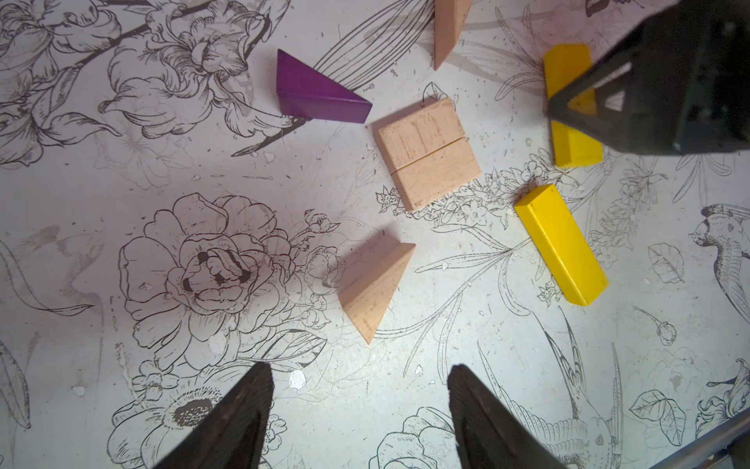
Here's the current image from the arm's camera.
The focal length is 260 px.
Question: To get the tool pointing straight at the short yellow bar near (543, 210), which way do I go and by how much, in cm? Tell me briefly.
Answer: 13.9 cm to the right and 1.0 cm up.

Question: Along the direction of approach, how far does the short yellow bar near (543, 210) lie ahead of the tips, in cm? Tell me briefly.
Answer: About 12.4 cm, forward only.

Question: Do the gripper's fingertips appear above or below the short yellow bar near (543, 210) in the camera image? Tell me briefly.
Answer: The gripper's fingertips appear below the short yellow bar near (543, 210) in the camera image.

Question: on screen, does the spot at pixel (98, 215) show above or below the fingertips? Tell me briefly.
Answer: In the picture, the spot at pixel (98, 215) is above the fingertips.

